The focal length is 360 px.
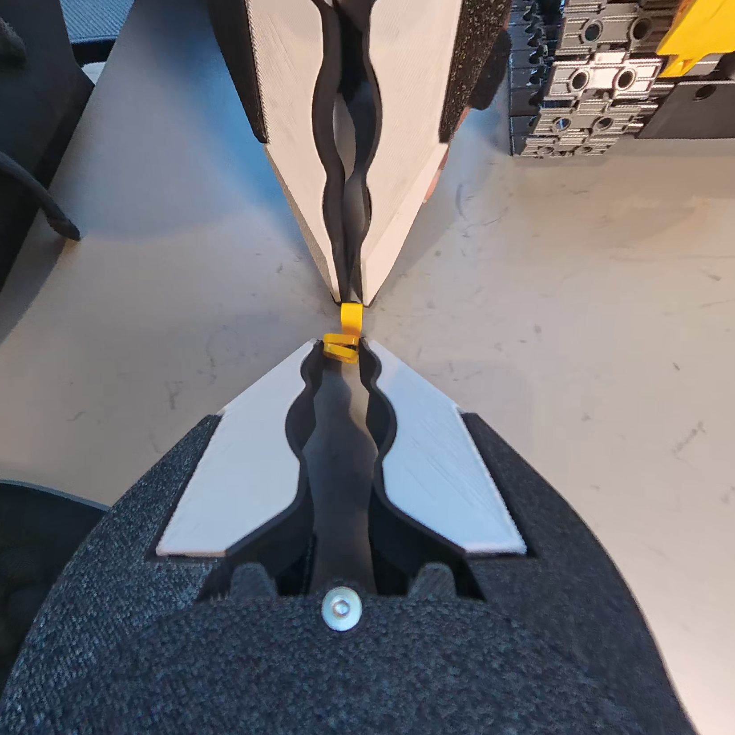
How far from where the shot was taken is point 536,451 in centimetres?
14.2

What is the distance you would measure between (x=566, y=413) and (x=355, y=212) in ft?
0.424

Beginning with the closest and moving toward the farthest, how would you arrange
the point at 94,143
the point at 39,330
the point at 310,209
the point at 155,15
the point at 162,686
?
the point at 162,686, the point at 310,209, the point at 39,330, the point at 94,143, the point at 155,15

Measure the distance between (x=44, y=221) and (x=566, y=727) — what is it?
26.3cm

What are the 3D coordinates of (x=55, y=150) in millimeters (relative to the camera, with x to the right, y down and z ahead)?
(-166, -116, 184)

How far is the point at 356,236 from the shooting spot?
0.565 ft

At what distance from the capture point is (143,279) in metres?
0.168

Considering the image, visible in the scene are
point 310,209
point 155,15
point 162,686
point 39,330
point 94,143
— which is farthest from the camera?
point 155,15

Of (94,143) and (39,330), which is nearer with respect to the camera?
(39,330)

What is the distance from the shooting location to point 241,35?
11.3 cm

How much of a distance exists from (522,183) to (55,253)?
0.762 feet

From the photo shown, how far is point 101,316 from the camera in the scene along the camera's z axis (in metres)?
0.163

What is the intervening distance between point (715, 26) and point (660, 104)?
31 mm

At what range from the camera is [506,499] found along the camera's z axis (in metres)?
0.073

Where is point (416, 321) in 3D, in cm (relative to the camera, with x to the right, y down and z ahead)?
(2.1, -2.0, 15.9)

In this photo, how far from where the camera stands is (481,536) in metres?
0.066

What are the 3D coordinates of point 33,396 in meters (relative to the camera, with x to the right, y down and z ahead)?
(-0.151, 0.013, 0.152)

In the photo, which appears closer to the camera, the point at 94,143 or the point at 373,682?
the point at 373,682

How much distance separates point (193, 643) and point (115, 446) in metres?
0.131

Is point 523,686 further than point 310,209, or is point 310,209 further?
point 310,209

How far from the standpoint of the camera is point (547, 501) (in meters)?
0.073

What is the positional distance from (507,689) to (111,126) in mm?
281

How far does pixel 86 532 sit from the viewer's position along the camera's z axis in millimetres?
125
